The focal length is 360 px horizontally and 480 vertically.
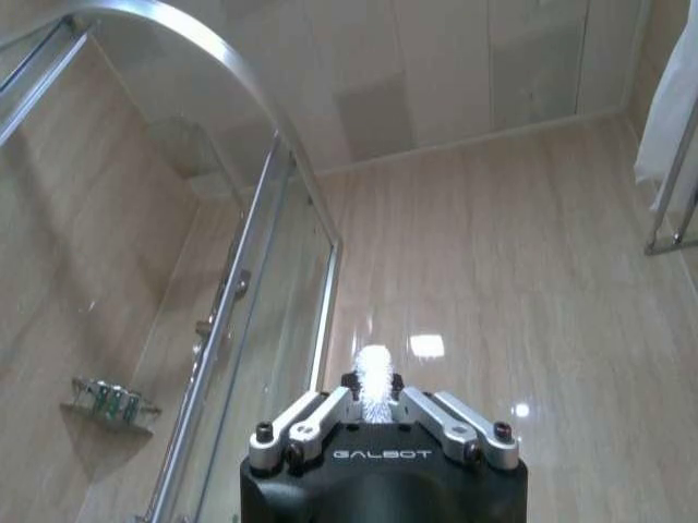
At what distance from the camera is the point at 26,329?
1153 millimetres

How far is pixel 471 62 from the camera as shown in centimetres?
132.8

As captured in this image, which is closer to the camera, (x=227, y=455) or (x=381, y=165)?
(x=227, y=455)

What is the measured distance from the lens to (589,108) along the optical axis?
1.358 metres

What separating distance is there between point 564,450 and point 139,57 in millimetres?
1820

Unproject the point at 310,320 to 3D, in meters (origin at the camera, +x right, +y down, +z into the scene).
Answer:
(-0.151, 0.146, 1.234)

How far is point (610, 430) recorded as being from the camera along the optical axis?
2.901ft

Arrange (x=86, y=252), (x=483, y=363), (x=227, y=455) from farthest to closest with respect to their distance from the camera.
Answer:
(x=86, y=252) → (x=483, y=363) → (x=227, y=455)

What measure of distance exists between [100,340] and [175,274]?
1.337ft

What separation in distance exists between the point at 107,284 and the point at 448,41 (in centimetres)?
150.5

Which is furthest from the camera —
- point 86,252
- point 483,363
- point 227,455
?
point 86,252

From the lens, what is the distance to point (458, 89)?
1.393 metres

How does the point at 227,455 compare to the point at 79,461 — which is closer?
the point at 227,455

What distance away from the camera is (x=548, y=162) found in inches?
52.65

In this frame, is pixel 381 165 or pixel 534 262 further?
pixel 381 165

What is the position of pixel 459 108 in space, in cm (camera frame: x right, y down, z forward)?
(43.1, -47.8, 143.6)

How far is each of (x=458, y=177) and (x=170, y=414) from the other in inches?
52.22

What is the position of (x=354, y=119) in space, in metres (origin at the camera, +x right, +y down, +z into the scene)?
(0.006, -0.475, 1.535)

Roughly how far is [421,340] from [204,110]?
119.3 cm

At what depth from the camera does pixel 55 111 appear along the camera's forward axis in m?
1.299

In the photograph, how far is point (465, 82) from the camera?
1371 millimetres

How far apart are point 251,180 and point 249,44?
0.500 metres

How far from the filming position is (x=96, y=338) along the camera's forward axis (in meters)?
1.354
